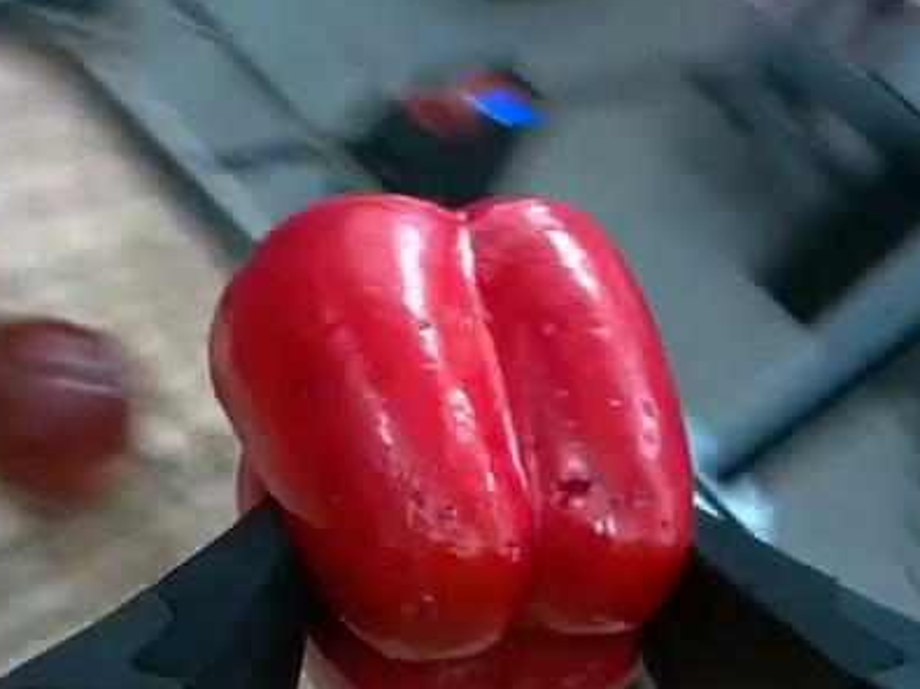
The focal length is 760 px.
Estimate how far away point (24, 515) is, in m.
0.327
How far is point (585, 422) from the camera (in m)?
0.089
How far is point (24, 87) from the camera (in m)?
0.480
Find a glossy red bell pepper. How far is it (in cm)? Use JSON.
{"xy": [443, 382], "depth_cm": 8.9}
